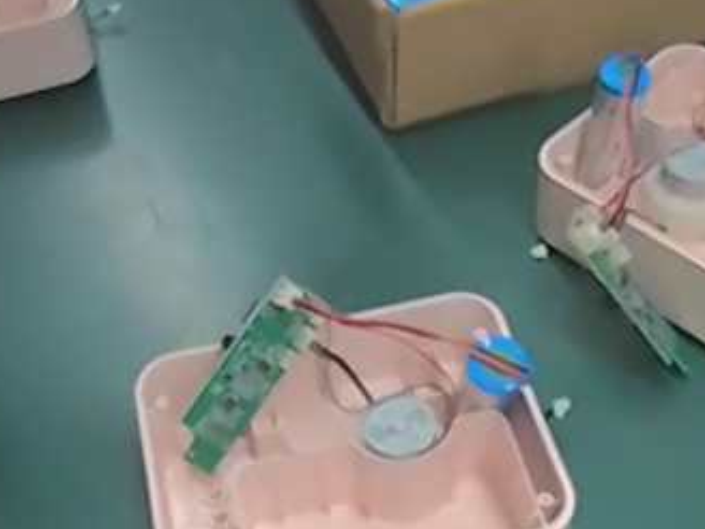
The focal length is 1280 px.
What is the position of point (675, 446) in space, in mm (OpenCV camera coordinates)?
(112, 63, 450)

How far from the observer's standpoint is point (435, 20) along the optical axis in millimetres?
519

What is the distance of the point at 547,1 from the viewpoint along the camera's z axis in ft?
1.76

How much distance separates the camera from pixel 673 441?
1.479 ft

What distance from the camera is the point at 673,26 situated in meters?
0.57

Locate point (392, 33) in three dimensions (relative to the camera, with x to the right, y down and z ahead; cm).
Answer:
(1.6, -9.3, 51.8)

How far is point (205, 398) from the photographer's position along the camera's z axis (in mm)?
426

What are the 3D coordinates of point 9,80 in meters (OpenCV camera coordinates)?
(-0.152, -0.082, 0.560)

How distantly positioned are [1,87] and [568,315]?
265mm

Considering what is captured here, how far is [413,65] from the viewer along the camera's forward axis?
0.53 metres

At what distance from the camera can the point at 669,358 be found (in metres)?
0.46

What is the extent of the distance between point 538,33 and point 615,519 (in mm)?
218

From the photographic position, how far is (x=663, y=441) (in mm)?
451

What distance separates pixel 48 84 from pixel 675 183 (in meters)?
0.28

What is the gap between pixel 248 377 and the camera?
430 mm
